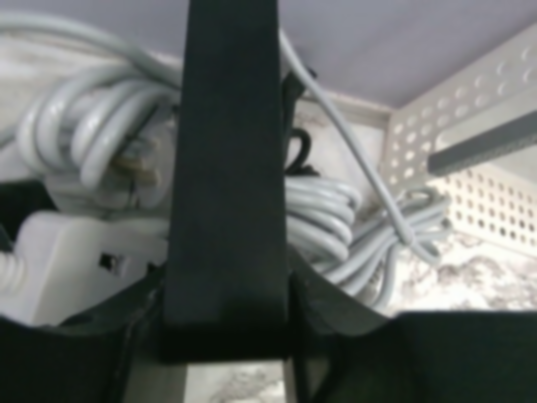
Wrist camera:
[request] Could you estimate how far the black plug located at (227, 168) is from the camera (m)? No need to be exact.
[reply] 0.10 meters.
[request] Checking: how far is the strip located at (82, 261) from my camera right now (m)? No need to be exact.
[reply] 0.12 meters.
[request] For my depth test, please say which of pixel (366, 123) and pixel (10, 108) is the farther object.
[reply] Pixel (366, 123).
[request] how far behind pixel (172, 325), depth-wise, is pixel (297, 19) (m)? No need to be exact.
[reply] 0.14 meters.
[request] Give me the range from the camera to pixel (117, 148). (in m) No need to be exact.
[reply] 0.13 meters.
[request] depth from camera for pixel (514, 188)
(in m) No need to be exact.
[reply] 0.38 meters.
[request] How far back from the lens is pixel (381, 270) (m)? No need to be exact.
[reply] 0.28 meters.
